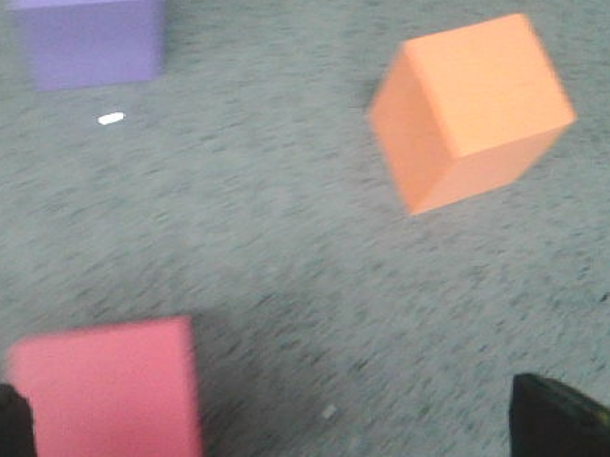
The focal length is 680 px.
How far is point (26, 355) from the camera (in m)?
0.24
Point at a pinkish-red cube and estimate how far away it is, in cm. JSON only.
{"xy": [111, 417], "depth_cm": 23.3}
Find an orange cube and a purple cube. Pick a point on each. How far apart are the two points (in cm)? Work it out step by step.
Orange cube: at (472, 107), depth ≈ 29.3 cm
Purple cube: at (90, 29), depth ≈ 30.3 cm
Offset in the image plane ≈ 17.1 cm
Depth offset = 30.3 − 29.3 = 1.0 cm
Total distance = √(offset in the image plane² + depth offset²) = √(17.1² + 1.0²) = 17.1 cm
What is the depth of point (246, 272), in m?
0.32
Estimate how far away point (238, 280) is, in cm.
31.8
